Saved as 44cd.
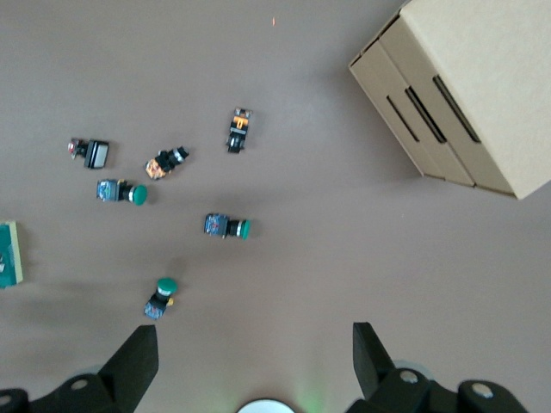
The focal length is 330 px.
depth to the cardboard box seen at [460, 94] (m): 0.344
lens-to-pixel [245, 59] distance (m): 0.572
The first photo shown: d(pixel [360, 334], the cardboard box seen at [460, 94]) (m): 0.309
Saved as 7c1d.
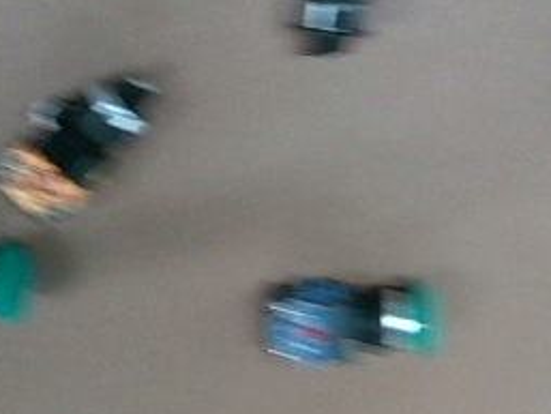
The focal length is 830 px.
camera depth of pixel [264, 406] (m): 0.452
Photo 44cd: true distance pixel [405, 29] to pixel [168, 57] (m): 0.401
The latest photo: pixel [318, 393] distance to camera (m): 0.450
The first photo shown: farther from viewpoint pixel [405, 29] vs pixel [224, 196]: pixel [224, 196]
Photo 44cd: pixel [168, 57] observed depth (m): 0.571
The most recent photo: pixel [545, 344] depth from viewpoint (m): 0.443
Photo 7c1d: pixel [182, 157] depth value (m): 0.398
